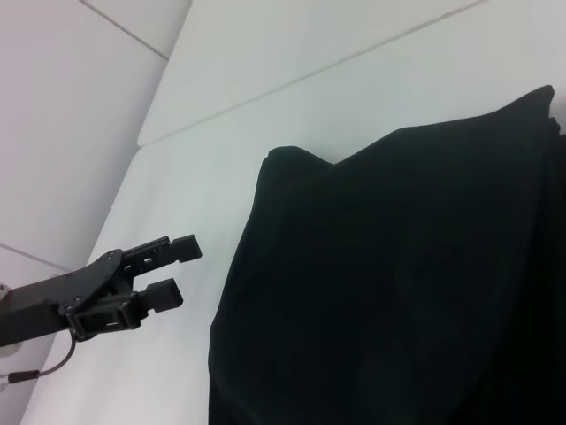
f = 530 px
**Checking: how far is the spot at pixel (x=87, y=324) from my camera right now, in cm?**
38.2 centimeters

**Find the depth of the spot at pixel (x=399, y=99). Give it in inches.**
16.1 inches

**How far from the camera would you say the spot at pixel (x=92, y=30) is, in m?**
0.843 meters

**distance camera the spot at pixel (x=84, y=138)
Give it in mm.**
838 millimeters

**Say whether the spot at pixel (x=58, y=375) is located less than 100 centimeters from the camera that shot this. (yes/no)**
Yes

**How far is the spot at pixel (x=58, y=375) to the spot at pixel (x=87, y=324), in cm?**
36.0 centimeters

